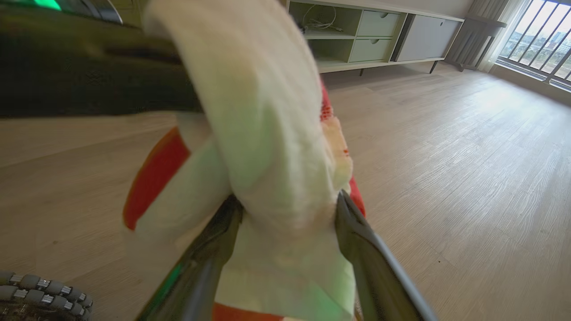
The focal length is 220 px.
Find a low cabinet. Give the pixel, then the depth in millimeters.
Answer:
(379, 39), 1442 millimeters

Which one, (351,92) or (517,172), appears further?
(351,92)

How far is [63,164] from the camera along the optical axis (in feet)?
2.425

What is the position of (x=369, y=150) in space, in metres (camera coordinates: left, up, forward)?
(-0.391, 0.045, 1.026)

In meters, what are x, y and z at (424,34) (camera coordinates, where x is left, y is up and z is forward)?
(-1.049, 0.947, 1.633)

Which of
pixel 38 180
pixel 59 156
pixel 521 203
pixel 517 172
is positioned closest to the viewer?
pixel 38 180

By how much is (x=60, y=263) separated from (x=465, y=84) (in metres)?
3.014

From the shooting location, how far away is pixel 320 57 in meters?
1.430

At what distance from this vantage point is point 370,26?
131.7cm

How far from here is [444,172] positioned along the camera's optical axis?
96.7 cm

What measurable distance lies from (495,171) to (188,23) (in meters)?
1.420

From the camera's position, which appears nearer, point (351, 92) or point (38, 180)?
point (38, 180)

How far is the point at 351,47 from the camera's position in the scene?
135.0 cm

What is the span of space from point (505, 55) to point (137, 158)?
3888mm

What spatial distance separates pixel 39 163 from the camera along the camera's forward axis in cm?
72.5

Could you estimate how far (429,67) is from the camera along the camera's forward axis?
2.408 m

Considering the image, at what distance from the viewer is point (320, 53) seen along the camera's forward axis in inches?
58.66

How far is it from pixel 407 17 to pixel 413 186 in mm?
1246
